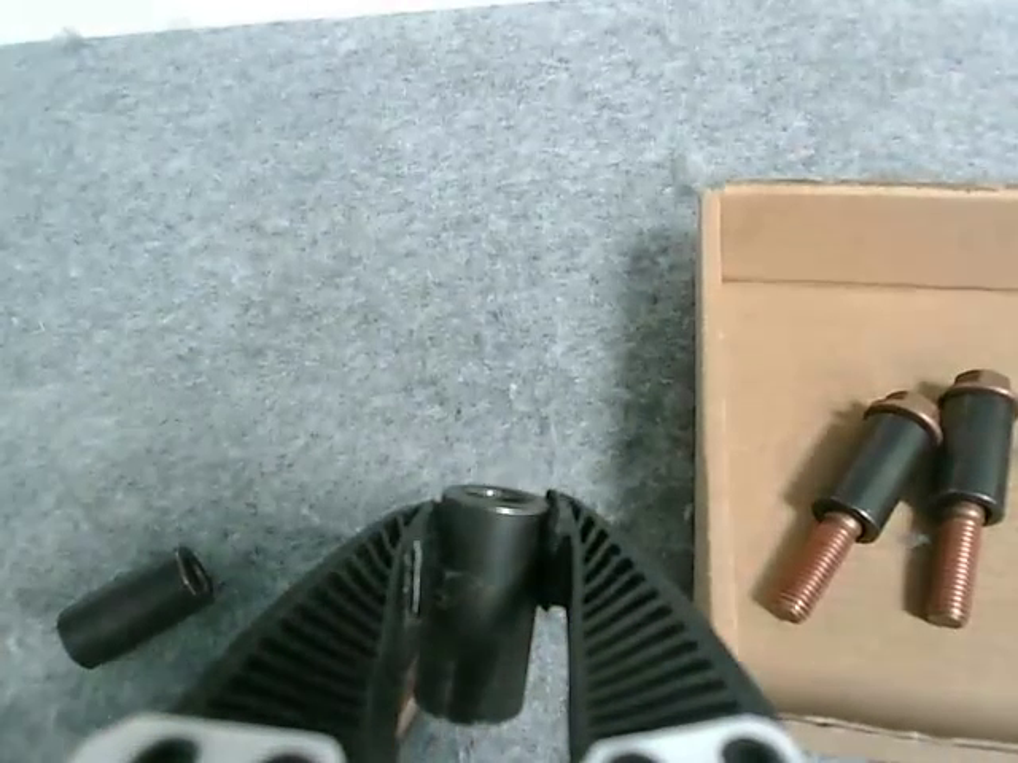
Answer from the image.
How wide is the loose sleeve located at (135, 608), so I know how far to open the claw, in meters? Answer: About 0.018 meters.
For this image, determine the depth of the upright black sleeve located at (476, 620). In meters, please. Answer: About 0.117 meters.
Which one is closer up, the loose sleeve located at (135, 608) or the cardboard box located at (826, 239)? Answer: The loose sleeve.
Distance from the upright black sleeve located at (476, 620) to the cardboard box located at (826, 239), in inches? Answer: About 7.0 inches.
